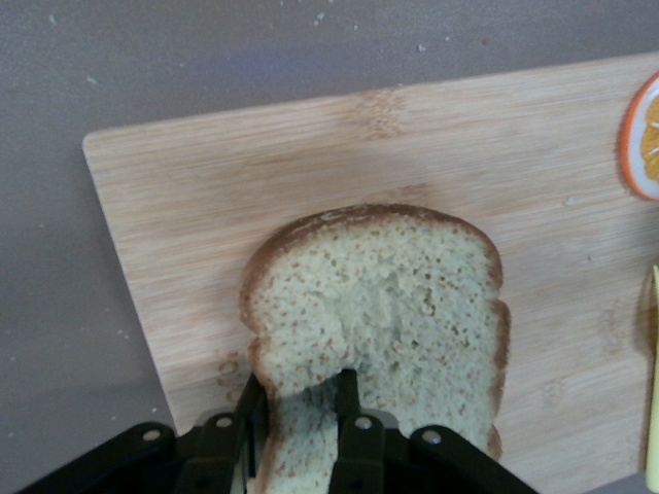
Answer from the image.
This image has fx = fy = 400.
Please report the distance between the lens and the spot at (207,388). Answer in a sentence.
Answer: The depth of the spot at (207,388) is 160 mm.
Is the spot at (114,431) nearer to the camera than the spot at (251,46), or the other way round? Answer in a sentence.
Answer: Checking the spot at (251,46) against the spot at (114,431), the one with less depth is the spot at (251,46).
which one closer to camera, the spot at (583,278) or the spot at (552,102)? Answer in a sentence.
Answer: Checking the spot at (583,278) against the spot at (552,102), the one with less depth is the spot at (552,102).
